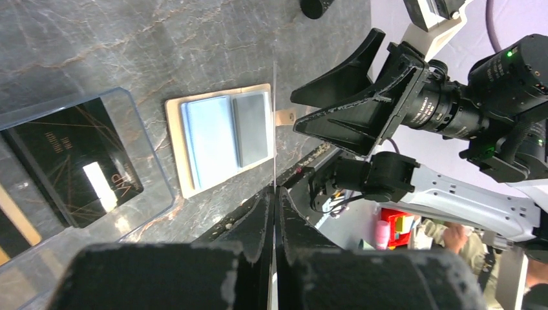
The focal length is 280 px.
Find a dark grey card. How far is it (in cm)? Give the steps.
Location: (248, 103)
Edge pixels: (247, 94), (254, 161)
Span in pixels = √((254 − 247)² + (161 − 94)²) = 67 px
True span ≈ 8.6 cm
Depth = focal length × true span ÷ span in pixels = 280 × 8.6 ÷ 67 = 35.9 cm
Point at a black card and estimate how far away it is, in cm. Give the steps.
Location: (67, 148)
Edge pixels: (50, 114), (101, 216)
Span in pixels = √((101 − 50)² + (216 − 114)²) = 114 px
True span ≈ 8.1 cm
Depth = focal length × true span ÷ span in pixels = 280 × 8.1 ÷ 114 = 19.9 cm
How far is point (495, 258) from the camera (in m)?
1.254
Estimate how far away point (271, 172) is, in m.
0.417
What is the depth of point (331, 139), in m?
0.284
